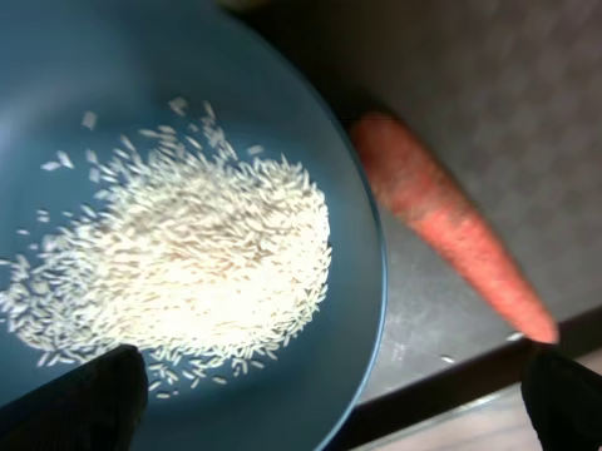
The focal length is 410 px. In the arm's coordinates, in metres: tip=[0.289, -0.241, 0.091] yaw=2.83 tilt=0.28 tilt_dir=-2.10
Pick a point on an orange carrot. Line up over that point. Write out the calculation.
Orange carrot: pixel (415, 189)
Spot straight below the gripper: (320, 268)
Offset right in the image ≈ 0.037 m
Offset up in the image ≈ 0.036 m
Image right, in the arm's axes = (cos(yaw), sin(yaw)) = (cos(2.83), sin(2.83)) = (-0.952, 0.307)
Image up, in the arm's axes = (-sin(yaw), cos(yaw)) = (-0.307, -0.952)
Move = offset right * image right + offset up * image up = 0.037 * (-0.952, 0.307) + 0.036 * (-0.307, -0.952) = (-0.046, -0.023) m
Target = tip + move = (0.289, -0.241) + (-0.046, -0.023) = (0.243, -0.264) m
Distance to move = sqrt((-0.046)^2 + (-0.023)^2) = 0.051 m
Lined up before moving (within 0.02 m)? 0.051 >= 0.02, so no
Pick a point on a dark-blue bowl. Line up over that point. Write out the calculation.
Dark-blue bowl: pixel (45, 60)
Spot straight below the gripper: (320, 268)
Offset right in the image ≈ -0.102 m
Offset up in the image ≈ 0.083 m
Image right, in the arm's axes = (cos(yaw), sin(yaw)) = (cos(2.83), sin(2.83)) = (-0.952, 0.307)
Image up, in the arm's axes = (-sin(yaw), cos(yaw)) = (-0.307, -0.952)
Move = offset right * image right + offset up * image up = -0.102 * (-0.952, 0.307) + 0.083 * (-0.307, -0.952) = (0.072, -0.110) m
Target = tip + move = (0.289, -0.241) + (0.072, -0.110) = (0.361, -0.351) m
Distance to move = sqrt(0.072^2 + (-0.110)^2) = 0.131 m
Lined up before moving (within 0.02 m)? 0.131 >= 0.02, so no
